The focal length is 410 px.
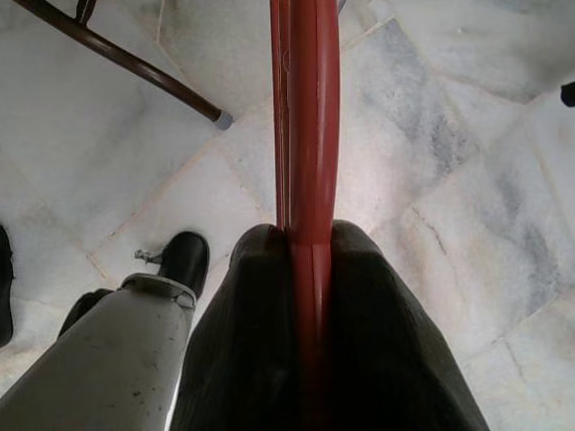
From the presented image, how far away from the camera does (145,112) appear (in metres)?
0.60

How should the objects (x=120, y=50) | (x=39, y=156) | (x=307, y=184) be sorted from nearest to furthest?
(x=307, y=184) → (x=120, y=50) → (x=39, y=156)

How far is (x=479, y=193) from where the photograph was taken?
675mm

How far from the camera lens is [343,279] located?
0.224 ft

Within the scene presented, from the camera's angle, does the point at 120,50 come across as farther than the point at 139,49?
No

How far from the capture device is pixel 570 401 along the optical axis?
2.348 ft

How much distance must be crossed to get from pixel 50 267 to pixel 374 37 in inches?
24.09

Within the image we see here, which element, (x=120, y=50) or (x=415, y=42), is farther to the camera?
(x=415, y=42)

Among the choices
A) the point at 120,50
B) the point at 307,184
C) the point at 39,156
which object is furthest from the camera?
the point at 39,156

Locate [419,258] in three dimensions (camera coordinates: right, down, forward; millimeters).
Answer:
(216, 70, 669)

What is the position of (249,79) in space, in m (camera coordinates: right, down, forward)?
(-0.059, -0.207, 0.614)

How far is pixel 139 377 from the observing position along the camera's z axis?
17.7cm

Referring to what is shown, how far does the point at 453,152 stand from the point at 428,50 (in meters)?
0.17

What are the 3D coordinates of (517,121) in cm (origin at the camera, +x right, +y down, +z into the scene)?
(37.9, -15.5, 67.6)

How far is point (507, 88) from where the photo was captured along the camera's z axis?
26.39 inches

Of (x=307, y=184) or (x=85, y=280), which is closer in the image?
(x=307, y=184)

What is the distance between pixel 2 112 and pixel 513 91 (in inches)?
31.33

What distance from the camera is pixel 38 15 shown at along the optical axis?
0.44 metres

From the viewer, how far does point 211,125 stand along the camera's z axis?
2.005 feet

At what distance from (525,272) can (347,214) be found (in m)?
0.32

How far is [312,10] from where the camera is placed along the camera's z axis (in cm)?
6.6

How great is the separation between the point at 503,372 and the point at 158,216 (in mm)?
631

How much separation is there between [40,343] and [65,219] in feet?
0.64
